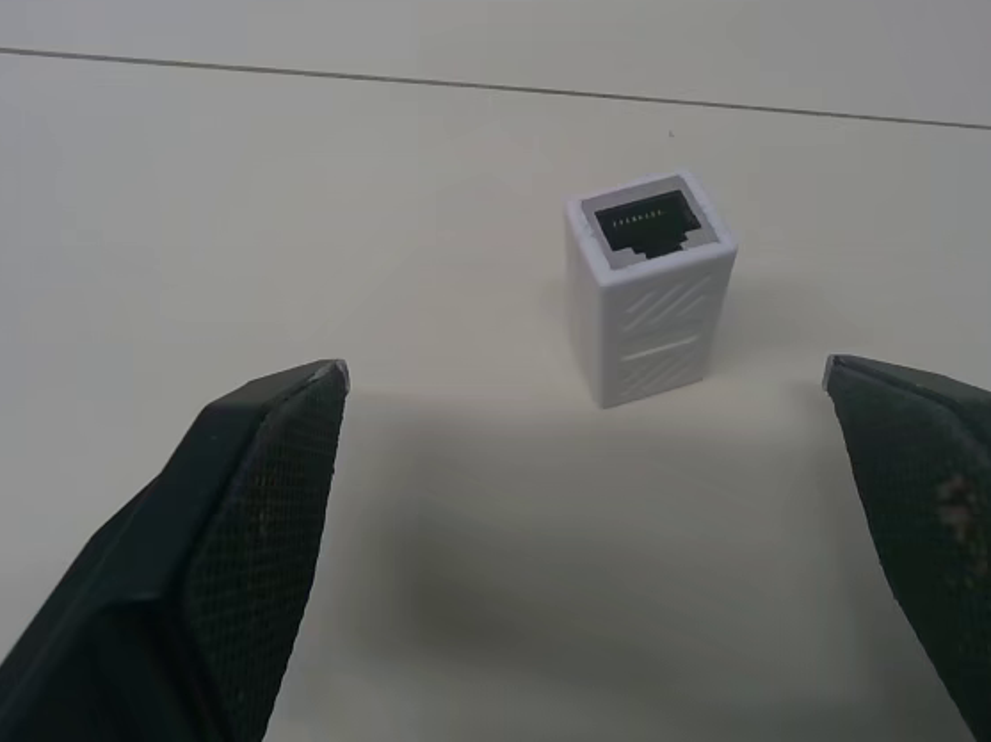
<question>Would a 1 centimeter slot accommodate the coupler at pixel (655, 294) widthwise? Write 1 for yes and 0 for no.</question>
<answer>0</answer>
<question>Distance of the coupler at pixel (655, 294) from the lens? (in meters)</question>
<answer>0.092 meters</answer>
